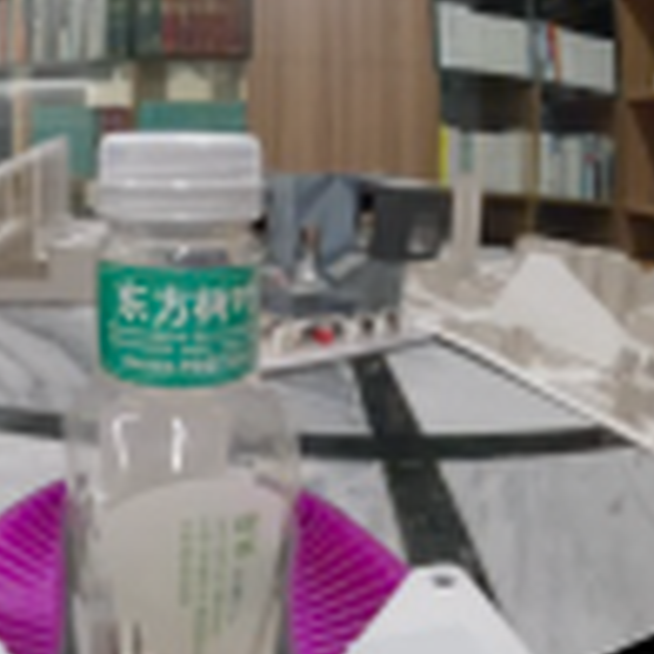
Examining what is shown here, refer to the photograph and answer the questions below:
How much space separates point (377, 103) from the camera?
7.204ft

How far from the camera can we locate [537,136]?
2314 mm

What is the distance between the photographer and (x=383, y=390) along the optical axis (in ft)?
1.998

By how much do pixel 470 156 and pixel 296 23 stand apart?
2.893ft

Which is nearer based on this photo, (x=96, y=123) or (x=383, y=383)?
(x=383, y=383)

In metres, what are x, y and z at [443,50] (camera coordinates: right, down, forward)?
(0.531, -1.086, 2.162)

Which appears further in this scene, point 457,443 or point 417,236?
point 417,236

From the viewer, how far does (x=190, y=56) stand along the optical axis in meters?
2.061

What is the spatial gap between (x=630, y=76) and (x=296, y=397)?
243.5 cm

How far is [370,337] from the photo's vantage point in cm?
73.9

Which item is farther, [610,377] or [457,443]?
[610,377]

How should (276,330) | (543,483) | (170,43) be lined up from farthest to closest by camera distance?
1. (170,43)
2. (276,330)
3. (543,483)

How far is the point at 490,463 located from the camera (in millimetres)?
467

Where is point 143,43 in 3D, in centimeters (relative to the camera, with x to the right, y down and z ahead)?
(-68.1, -111.7, 202.2)

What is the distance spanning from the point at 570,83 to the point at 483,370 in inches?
82.82

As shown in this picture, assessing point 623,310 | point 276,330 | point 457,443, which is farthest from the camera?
point 623,310

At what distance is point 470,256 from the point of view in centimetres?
116.8

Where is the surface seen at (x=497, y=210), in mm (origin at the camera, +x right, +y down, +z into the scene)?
(774, -485, 2481)

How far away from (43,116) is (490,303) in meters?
1.959

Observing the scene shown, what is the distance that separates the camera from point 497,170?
2331 mm

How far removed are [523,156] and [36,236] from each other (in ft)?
6.867

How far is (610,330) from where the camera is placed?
27.68 inches

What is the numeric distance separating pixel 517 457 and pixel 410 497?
119 millimetres
